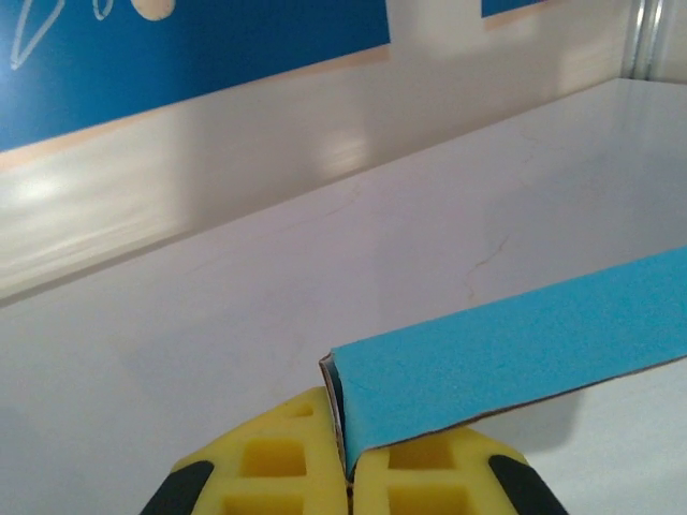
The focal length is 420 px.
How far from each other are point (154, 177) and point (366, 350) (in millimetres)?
417

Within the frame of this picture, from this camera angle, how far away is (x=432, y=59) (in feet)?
1.639

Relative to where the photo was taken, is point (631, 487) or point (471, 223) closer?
point (631, 487)

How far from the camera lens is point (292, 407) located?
0.271 ft

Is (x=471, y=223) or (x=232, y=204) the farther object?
(x=232, y=204)

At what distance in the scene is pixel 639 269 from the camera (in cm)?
8.8

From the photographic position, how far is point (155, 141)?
41.9 cm

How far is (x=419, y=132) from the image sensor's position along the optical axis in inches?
21.11

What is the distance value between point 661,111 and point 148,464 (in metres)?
0.613

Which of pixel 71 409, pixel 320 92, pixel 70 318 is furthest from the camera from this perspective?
pixel 320 92

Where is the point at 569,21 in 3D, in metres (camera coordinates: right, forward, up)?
(0.299, 0.555, 0.312)

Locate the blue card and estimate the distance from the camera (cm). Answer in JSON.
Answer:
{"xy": [505, 354], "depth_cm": 7.8}

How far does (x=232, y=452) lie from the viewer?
0.216 feet

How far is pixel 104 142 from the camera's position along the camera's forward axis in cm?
40.2

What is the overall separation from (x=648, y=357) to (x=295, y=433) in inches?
2.51

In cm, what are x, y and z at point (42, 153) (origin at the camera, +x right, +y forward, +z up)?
(-27.9, 38.6, 9.5)

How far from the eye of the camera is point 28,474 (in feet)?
0.777

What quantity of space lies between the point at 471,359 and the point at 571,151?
44.6 centimetres
